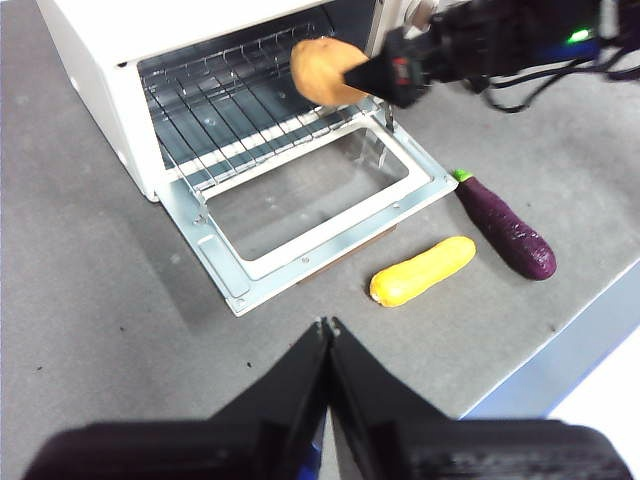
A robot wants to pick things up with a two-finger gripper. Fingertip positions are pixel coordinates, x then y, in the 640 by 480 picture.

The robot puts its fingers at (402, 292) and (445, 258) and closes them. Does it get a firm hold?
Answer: No

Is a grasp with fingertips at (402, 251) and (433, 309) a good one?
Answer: Yes

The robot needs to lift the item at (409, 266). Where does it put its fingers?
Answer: [[408, 256], [437, 297]]

